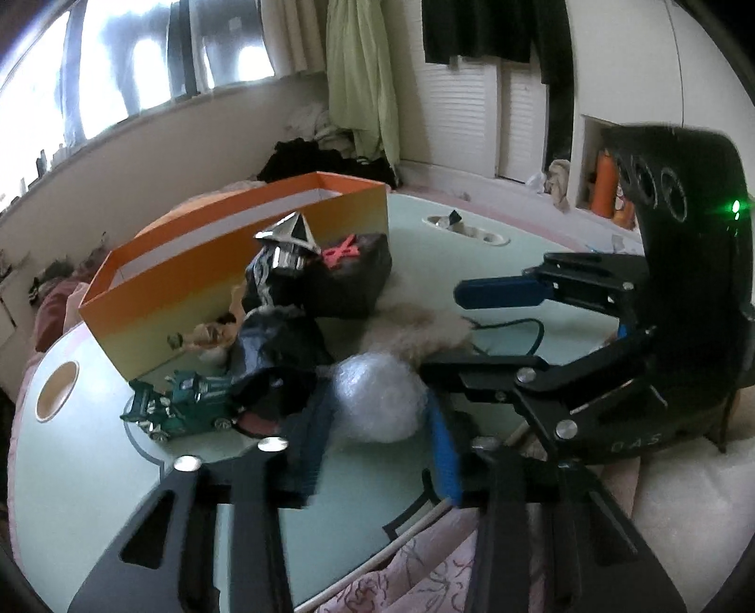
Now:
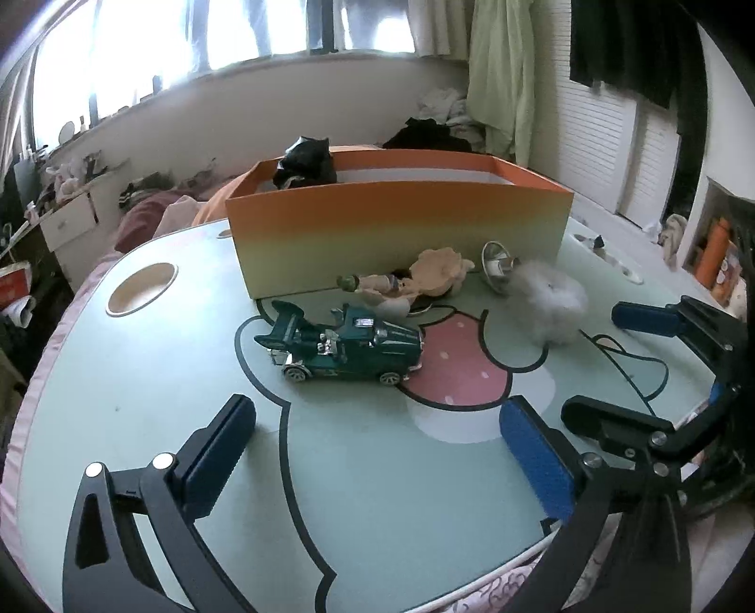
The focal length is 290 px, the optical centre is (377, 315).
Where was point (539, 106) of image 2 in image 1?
[400, 97]
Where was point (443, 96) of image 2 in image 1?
[306, 112]
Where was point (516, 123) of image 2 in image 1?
[380, 120]
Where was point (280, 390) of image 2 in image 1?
[157, 453]
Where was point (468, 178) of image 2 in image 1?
[302, 201]
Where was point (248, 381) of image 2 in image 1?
[136, 452]
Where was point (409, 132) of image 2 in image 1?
[278, 158]
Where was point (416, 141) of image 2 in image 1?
[287, 164]
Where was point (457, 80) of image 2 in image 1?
[319, 93]
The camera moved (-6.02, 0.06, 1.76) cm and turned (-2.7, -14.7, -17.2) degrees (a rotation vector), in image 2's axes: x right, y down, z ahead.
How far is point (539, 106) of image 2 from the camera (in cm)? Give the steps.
In image 1: (400, 97)
Lens distortion: too large to triangulate
Depth by eye ≈ 81.6 cm
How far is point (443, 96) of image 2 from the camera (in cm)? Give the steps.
In image 1: (306, 112)
Lens distortion: too large to triangulate
Depth by eye ≈ 112.7 cm
